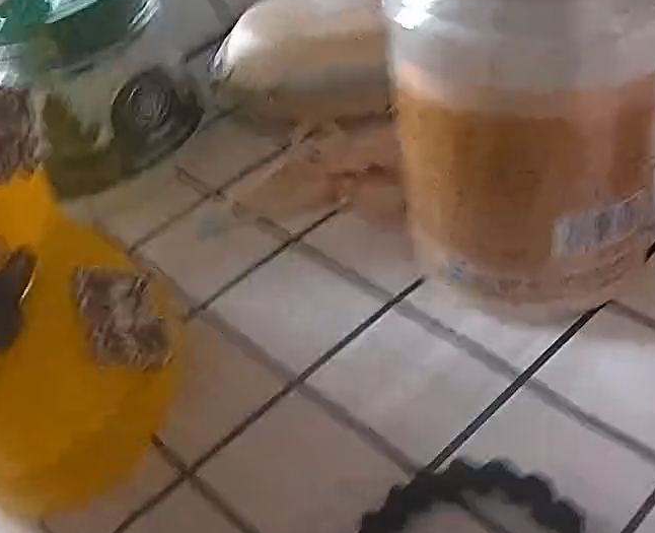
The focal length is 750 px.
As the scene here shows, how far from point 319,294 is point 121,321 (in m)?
0.069

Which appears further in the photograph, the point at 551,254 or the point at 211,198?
the point at 211,198

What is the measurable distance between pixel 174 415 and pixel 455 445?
0.076m

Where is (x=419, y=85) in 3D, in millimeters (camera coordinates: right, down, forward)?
(21, -44, 179)

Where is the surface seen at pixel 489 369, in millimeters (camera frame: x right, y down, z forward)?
(42, 26, 193)

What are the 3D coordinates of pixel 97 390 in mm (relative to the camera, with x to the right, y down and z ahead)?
(-55, 27, 172)

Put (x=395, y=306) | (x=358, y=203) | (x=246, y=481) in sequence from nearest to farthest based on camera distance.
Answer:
(x=246, y=481) → (x=395, y=306) → (x=358, y=203)

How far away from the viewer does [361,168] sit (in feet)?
0.875

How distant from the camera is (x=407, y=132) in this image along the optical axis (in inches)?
7.65

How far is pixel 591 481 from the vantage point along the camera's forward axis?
0.162 meters

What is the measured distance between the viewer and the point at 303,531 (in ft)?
0.546

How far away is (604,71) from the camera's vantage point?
158mm

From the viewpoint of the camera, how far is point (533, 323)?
202 mm

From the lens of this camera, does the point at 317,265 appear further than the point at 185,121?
No

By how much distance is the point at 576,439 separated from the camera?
171mm

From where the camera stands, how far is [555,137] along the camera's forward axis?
0.167 meters

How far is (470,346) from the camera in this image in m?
0.200

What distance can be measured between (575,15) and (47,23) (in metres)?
0.170

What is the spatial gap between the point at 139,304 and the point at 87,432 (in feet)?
0.107

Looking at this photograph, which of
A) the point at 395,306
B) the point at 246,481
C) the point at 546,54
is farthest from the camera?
the point at 395,306

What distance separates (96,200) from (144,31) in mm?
62

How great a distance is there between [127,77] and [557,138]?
6.03 inches

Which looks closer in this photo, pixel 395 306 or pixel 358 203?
pixel 395 306
